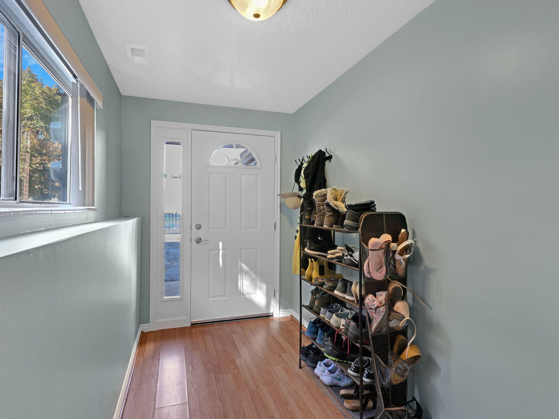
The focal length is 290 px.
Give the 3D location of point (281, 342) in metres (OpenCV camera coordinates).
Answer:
(0.01, 1.23, 2.68)

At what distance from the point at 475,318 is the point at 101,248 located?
1724 millimetres

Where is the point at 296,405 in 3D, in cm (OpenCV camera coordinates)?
(10, 125, 184)

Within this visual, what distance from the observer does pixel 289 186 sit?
10.9 feet

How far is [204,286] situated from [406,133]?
242 cm

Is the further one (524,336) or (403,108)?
(403,108)

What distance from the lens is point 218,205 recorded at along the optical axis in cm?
311

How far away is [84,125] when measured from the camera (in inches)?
66.4

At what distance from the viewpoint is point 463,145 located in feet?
4.65

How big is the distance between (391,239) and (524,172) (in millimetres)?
647

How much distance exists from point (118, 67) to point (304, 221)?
1.93 meters

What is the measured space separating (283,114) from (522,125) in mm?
2490

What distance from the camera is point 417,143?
5.52ft

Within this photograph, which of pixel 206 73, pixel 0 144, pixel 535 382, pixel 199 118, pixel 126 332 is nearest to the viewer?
pixel 0 144

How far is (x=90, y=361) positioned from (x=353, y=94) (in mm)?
2294

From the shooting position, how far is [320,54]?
6.88 ft

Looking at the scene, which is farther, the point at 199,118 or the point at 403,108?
the point at 199,118

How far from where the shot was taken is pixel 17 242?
2.32 ft

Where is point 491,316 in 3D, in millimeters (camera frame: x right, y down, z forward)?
(937, 476, 1294)

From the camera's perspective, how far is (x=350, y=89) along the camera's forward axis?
2.29 metres

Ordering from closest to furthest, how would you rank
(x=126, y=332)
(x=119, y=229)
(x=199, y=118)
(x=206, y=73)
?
(x=119, y=229)
(x=126, y=332)
(x=206, y=73)
(x=199, y=118)

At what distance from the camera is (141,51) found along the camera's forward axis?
2052mm

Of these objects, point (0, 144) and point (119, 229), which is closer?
point (0, 144)
